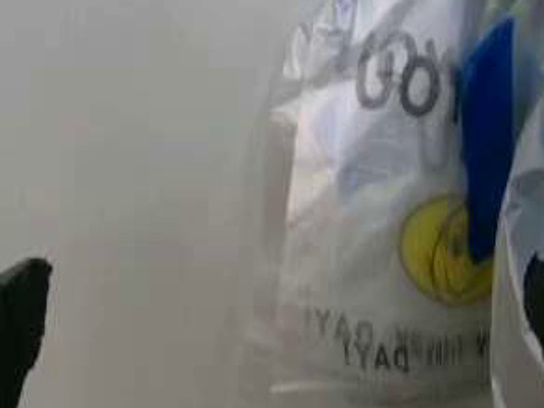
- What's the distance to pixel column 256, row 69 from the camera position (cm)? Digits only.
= 45.5
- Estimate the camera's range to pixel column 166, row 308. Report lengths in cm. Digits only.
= 48.2
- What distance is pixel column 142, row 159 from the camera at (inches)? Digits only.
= 18.1
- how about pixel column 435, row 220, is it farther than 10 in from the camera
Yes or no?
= Yes
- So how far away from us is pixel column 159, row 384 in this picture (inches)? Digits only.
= 19.4
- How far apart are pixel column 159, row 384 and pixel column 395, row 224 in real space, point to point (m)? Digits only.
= 0.218
